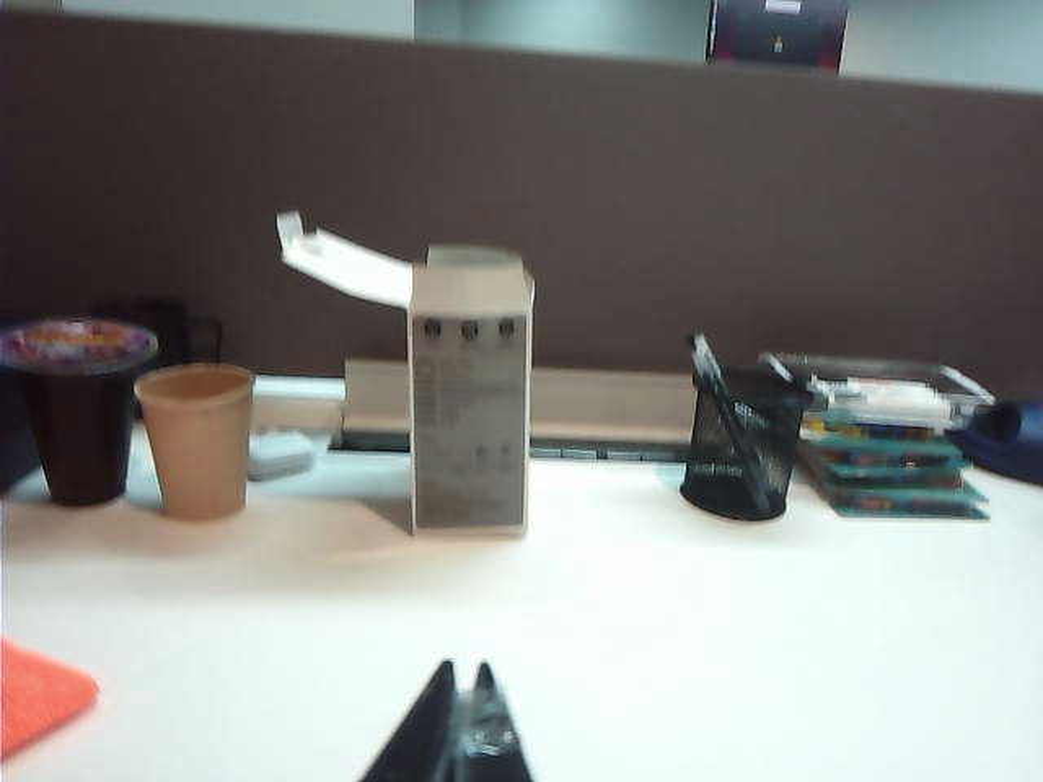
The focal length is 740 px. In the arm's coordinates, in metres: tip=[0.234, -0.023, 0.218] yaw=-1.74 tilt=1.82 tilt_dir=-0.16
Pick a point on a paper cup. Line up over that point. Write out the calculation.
Paper cup: at (193, 403)
Spot straight below the gripper: below the image
Gap right in the image ~ -0.210 m
Gap up in the image ~ 0.372 m
Image right, in the arm's axes = (cos(yaw), sin(yaw)) = (cos(-1.74), sin(-1.74)) = (-0.168, -0.986)
Image up, in the arm's axes = (-sin(yaw), cos(yaw)) = (0.986, -0.168)
Move = gap right * image right + gap up * image up = -0.210 * (-0.168, -0.986) + 0.372 * (0.986, -0.168) = (0.402, 0.145) m
Goal = tip + move = (0.234, -0.023) + (0.402, 0.145) = (0.636, 0.122) m
Distance to move = sqrt(0.402**2 + 0.145**2) = 0.427 m
Lined up already (within 0.02 m)? 0.427 >= 0.02, so no
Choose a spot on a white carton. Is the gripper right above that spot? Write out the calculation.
White carton: at (465, 302)
Spot straight below the gripper: below the image
Gap right in the image ~ -0.036 m
Gap up in the image ~ 0.373 m
Image right, in the arm's axes = (cos(yaw), sin(yaw)) = (cos(-1.74), sin(-1.74)) = (-0.168, -0.986)
Image up, in the arm's axes = (-sin(yaw), cos(yaw)) = (0.986, -0.168)
Move = gap right * image right + gap up * image up = -0.036 * (-0.168, -0.986) + 0.373 * (0.986, -0.168) = (0.374, -0.027) m
Goal = tip + move = (0.234, -0.023) + (0.374, -0.027) = (0.608, -0.050) m
Distance to move = sqrt(0.374**2 + (-0.027)**2) = 0.375 m
Lined up (within 0.02 m)? 0.375 >= 0.02, so no
